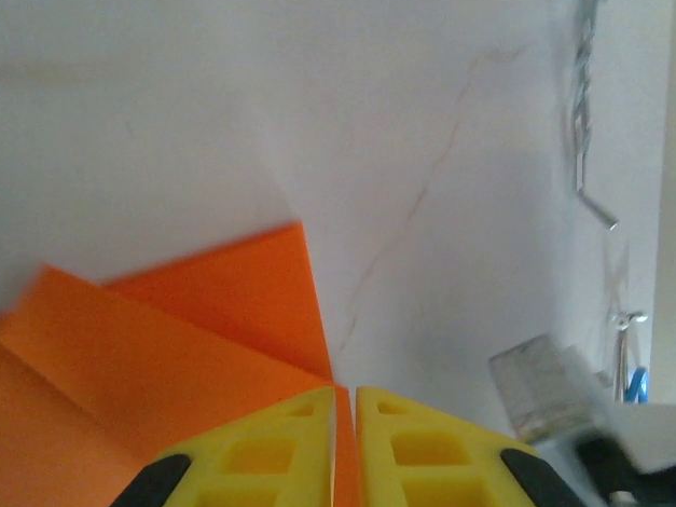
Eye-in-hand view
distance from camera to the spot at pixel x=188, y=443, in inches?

about 2.7 in

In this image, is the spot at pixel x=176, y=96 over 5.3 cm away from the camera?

yes

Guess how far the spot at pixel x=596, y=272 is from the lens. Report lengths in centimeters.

about 36.6 cm

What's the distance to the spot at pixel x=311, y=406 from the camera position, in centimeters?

about 8.1 cm

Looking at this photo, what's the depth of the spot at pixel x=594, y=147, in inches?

about 13.3 in

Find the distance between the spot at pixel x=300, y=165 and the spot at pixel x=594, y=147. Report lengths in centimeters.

about 30.3 cm

